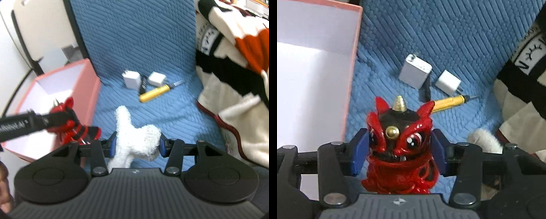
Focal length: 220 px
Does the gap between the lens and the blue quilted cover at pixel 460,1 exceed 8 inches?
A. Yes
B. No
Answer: A
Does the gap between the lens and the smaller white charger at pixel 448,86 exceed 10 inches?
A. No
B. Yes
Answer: B
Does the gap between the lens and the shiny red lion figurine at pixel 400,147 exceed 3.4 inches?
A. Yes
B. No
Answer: A
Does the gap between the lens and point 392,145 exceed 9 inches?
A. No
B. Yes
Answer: A
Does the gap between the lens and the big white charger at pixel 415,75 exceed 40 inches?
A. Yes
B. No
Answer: B
